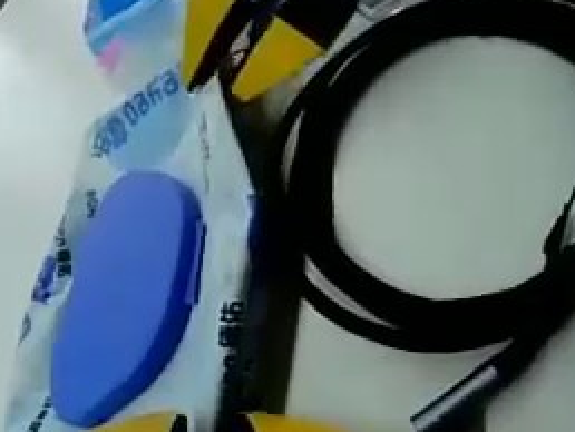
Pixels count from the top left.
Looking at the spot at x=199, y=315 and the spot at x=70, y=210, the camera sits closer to the spot at x=199, y=315.
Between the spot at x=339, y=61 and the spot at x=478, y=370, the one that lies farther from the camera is the spot at x=339, y=61.
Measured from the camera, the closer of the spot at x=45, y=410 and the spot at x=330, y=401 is the spot at x=330, y=401.
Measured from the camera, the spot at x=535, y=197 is 12.3 centimeters away.
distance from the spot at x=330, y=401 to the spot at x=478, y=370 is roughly 4.5 centimeters
